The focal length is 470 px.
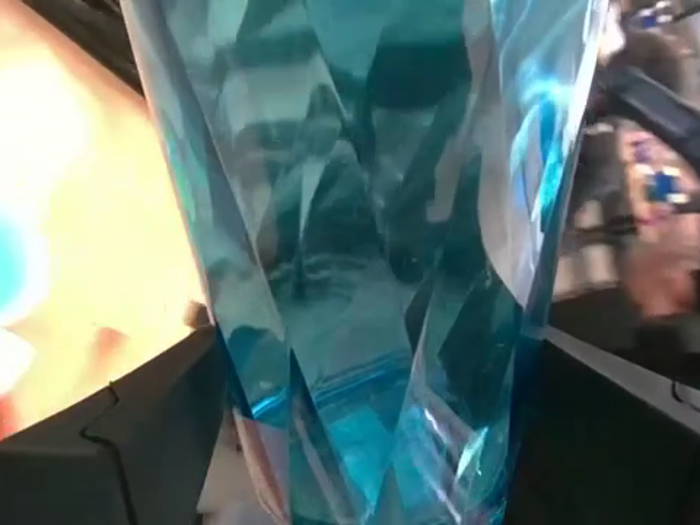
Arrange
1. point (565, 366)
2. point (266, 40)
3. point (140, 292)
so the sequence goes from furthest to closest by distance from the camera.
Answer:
1. point (140, 292)
2. point (565, 366)
3. point (266, 40)

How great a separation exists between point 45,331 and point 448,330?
397 millimetres

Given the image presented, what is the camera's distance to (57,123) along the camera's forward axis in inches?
16.97

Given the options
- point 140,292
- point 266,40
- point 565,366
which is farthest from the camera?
point 140,292

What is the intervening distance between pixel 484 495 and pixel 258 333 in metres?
0.055

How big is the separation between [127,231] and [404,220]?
0.445 m

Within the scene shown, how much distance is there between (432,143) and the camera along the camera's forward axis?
0.227ft

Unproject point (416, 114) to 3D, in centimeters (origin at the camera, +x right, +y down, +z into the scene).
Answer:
(0.9, -2.1, 6.7)

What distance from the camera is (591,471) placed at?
8.2 cm

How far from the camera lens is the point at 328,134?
0.068m

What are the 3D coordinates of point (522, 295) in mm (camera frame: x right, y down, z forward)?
(29, 5, 80)

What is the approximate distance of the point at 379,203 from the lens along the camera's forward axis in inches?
2.83

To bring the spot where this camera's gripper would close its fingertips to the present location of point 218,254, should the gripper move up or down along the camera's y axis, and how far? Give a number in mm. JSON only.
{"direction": "up", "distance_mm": 21}

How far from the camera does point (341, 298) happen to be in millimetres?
77

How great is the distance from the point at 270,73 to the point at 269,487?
7.7 cm

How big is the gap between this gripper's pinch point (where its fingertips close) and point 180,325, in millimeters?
404

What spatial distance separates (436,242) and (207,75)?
1.64 inches

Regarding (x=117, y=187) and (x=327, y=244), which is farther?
(x=117, y=187)

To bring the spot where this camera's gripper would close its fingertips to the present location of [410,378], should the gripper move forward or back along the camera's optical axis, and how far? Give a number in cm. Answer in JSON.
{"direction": "back", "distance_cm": 2.8}

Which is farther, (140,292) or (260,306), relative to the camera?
(140,292)

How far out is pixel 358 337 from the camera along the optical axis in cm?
7.9

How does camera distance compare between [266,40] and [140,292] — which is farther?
[140,292]

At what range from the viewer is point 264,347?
0.081m

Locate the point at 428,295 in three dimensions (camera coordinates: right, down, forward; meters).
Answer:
(0.013, 0.005, 0.077)

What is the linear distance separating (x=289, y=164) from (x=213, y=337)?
0.145ft

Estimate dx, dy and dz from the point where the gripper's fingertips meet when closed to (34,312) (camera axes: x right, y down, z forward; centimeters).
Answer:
(-26.2, 2.1, 26.0)

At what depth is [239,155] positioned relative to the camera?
0.069 metres
